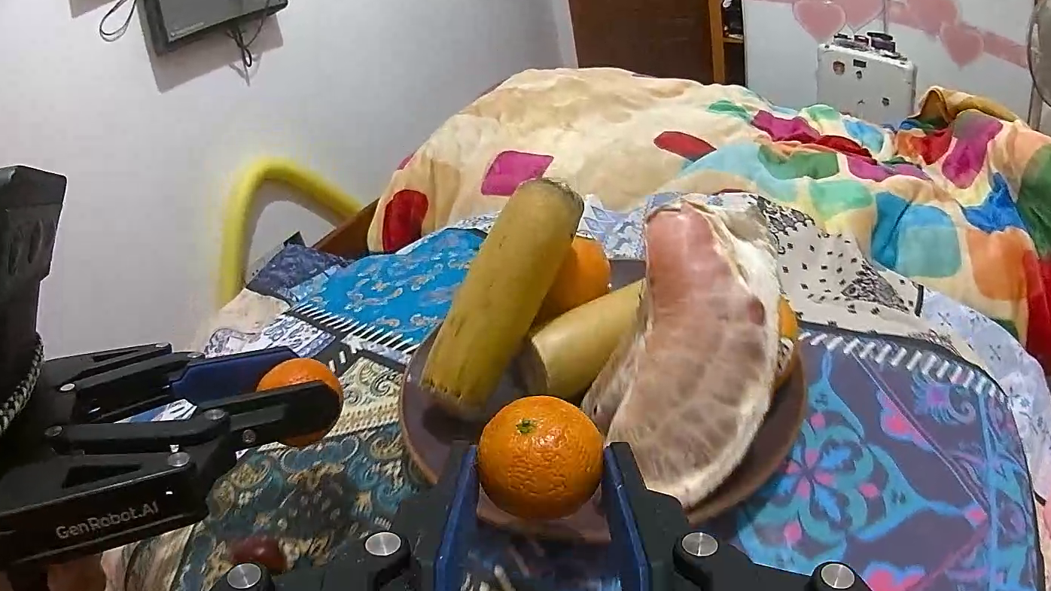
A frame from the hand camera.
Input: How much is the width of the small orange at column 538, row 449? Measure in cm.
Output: 3.0 centimetres
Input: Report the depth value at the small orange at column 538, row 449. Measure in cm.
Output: 10.7 centimetres
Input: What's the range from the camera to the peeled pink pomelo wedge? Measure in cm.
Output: 15.1 centimetres
